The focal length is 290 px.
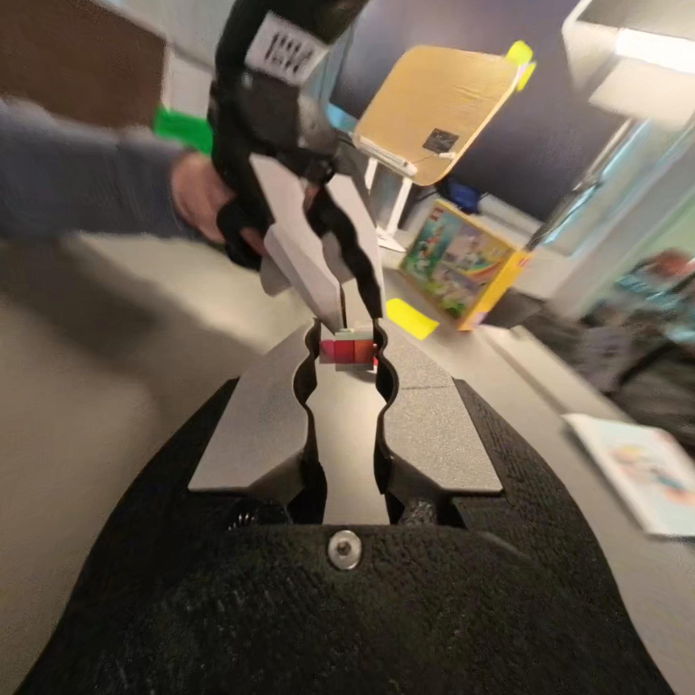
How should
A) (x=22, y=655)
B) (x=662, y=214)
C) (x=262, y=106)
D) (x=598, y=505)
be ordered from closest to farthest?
(x=22, y=655) < (x=262, y=106) < (x=598, y=505) < (x=662, y=214)

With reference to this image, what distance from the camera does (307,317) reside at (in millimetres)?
322

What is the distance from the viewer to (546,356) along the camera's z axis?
1.800 feet

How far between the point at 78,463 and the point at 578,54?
87.5cm

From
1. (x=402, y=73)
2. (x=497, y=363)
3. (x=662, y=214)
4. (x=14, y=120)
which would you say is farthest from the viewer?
(x=662, y=214)

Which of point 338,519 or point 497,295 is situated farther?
point 497,295

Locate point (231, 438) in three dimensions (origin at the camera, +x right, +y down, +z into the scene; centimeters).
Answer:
(-3.0, 2.4, 7.5)

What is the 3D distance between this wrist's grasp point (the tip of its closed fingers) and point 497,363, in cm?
36.1

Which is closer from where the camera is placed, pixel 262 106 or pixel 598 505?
pixel 262 106

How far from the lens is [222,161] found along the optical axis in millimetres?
145

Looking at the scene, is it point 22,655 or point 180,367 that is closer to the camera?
point 22,655

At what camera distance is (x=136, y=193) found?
8.15 inches

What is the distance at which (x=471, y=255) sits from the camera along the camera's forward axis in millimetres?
456

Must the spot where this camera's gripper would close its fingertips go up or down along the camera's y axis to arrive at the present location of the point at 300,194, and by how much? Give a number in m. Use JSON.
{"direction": "up", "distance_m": 0.069}

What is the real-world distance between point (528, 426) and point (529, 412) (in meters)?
0.035

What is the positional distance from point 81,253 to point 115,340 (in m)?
0.115

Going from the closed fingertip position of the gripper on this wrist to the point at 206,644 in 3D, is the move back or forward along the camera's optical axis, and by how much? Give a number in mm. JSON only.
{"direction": "back", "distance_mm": 113}

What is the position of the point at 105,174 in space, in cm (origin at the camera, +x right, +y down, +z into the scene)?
(-16.6, -11.9, 20.0)

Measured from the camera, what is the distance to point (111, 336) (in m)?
0.202

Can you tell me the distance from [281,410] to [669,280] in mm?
6320

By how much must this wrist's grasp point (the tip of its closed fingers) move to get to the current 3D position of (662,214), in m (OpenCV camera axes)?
(4.069, -1.701, 3.616)

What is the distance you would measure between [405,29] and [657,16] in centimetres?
124.4

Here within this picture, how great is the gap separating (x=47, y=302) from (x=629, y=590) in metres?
0.460

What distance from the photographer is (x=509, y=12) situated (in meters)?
1.242

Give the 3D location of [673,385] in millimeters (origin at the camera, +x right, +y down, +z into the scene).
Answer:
(4379, 514, 3921)

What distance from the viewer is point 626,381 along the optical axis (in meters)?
2.030

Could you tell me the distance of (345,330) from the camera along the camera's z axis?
12.5cm
